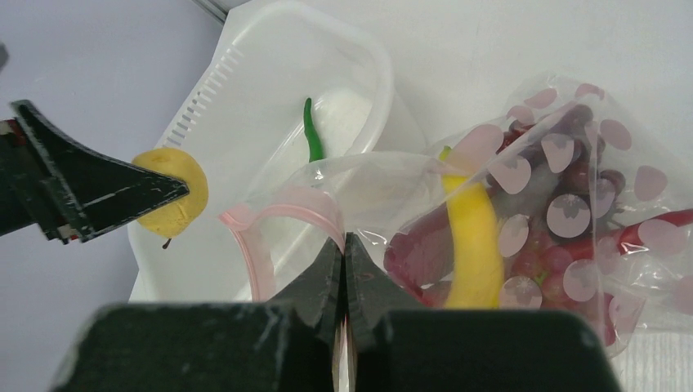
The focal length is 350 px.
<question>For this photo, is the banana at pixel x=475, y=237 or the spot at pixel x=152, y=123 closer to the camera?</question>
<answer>The banana at pixel x=475, y=237.</answer>
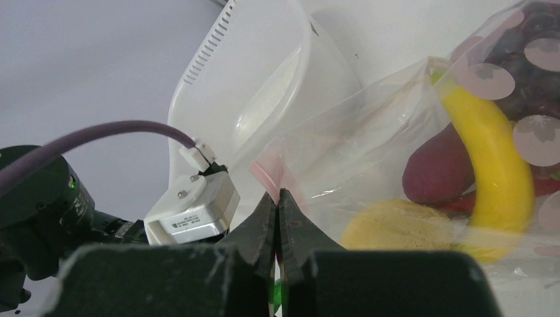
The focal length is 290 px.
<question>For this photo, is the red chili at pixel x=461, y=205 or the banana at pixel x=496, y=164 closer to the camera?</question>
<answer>The banana.</answer>
